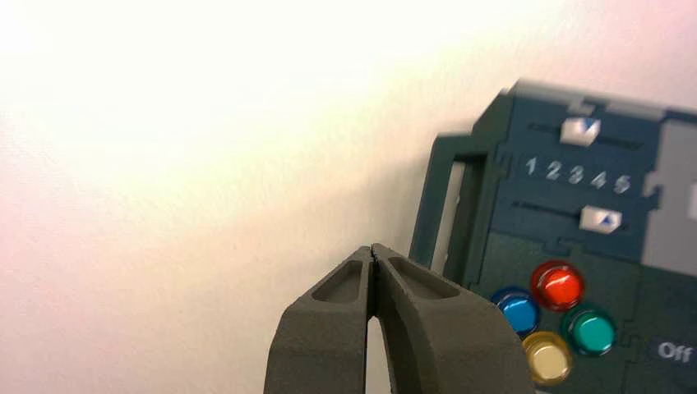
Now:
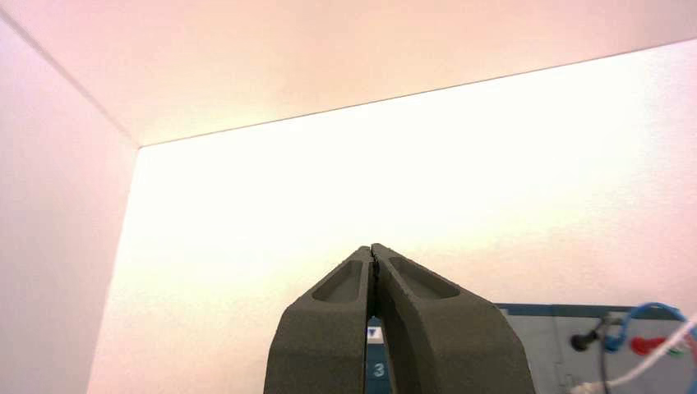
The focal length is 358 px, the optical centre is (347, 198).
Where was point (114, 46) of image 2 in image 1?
out of view
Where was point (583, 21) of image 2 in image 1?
out of view
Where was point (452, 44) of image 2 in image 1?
out of view
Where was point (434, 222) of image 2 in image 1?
[383, 68]
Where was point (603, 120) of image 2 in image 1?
out of view
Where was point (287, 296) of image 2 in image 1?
[206, 182]
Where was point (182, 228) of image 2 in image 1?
[50, 110]
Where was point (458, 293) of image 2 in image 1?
on the gripper
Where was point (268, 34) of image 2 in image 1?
out of view
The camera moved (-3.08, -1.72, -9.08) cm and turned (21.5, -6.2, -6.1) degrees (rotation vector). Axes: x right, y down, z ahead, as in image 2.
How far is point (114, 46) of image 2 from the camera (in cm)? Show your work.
Same point in image 1: out of view, so can't triangulate
Depth ≈ 43.8 cm
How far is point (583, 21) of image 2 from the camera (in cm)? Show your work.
Same point in image 1: out of view, so can't triangulate
Depth ≈ 48.8 cm
